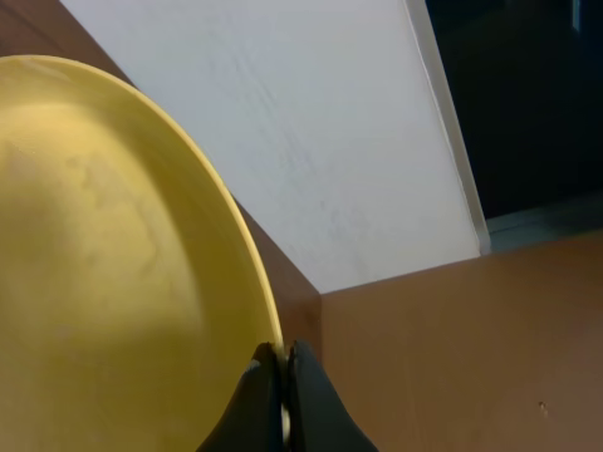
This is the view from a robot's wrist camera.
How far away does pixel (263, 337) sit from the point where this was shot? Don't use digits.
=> One hundred ten millimetres.
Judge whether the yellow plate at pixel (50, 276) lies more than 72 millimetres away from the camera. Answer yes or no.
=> Yes.
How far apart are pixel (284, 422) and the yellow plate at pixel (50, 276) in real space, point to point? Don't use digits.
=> One hundred four millimetres.
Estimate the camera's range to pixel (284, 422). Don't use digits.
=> Sixty-five millimetres.
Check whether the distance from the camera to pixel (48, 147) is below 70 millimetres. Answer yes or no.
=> No.
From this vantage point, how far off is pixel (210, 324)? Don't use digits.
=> One hundred twenty-four millimetres.
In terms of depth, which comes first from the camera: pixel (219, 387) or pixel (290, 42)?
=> Pixel (219, 387).
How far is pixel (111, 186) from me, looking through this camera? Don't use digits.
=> One hundred twenty-six millimetres.
